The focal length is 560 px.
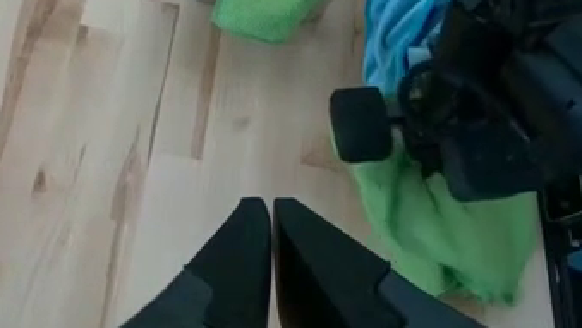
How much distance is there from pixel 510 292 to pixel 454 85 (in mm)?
204

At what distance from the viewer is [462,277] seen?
0.473 metres

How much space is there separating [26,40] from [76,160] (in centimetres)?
12.5

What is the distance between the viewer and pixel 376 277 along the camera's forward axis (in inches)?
2.95

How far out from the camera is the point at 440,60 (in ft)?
1.222

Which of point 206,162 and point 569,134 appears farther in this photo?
point 206,162

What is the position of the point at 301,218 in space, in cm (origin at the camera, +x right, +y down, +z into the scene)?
(0.1, 0.9, 9.5)

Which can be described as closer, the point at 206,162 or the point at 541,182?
the point at 541,182

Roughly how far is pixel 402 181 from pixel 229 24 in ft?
0.639

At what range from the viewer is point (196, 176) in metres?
0.468

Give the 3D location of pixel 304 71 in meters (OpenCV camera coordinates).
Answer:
(0.012, -0.089, 0.534)

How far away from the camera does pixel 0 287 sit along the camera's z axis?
39.5 cm

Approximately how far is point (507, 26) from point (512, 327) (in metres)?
0.290

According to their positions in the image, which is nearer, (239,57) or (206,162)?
(206,162)

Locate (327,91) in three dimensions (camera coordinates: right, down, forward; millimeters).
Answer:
(32, -69, 533)

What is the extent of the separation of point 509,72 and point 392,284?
0.937ft

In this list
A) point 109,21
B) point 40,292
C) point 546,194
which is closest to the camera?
point 40,292

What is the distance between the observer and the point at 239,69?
0.516 metres

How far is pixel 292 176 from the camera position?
1.618 feet

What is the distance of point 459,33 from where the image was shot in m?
0.351

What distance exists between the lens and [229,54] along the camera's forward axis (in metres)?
0.518

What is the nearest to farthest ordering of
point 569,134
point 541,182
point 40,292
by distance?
1. point 569,134
2. point 541,182
3. point 40,292

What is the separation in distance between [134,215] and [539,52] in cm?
30.7
